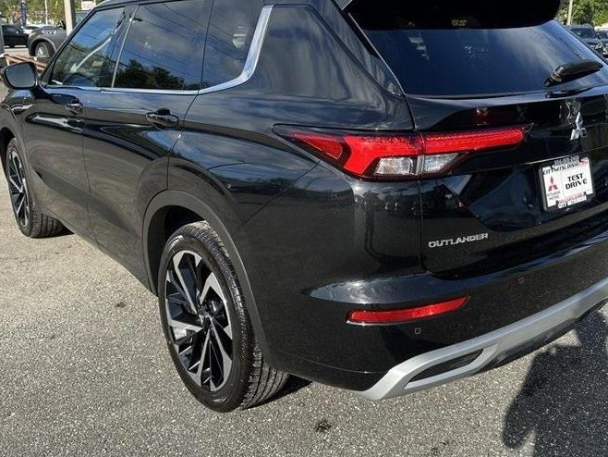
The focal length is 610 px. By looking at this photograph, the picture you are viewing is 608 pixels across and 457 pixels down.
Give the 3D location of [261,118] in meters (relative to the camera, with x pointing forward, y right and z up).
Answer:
(2.11, -0.15, 0.38)

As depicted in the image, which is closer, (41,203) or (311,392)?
(311,392)

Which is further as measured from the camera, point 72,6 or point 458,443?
point 72,6

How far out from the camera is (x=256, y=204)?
2.10 meters

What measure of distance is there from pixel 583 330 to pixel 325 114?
7.06 ft

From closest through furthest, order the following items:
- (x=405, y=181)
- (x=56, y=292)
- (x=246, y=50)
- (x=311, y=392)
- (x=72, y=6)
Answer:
(x=405, y=181), (x=246, y=50), (x=311, y=392), (x=56, y=292), (x=72, y=6)

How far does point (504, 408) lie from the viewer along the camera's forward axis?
2.63 metres

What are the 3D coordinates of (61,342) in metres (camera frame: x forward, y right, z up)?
(3.27, -1.27, -0.59)

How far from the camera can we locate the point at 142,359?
308 centimetres

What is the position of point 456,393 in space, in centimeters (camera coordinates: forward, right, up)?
(275, 69, -74)

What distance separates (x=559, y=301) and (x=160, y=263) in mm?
1732

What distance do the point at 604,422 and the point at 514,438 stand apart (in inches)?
16.1

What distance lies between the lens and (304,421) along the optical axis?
2.60m

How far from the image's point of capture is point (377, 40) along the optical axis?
2.00 m

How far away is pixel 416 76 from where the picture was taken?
1.98 m

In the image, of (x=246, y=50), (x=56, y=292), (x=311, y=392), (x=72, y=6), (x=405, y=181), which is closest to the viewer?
(x=405, y=181)

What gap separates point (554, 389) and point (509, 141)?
137 centimetres

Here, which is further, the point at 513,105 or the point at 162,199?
the point at 162,199

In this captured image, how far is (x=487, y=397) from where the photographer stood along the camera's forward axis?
2.71 m

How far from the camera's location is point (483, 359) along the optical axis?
2131mm

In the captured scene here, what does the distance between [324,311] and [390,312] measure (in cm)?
22

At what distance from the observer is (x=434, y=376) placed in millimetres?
2064

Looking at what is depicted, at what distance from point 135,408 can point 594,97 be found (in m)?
2.30
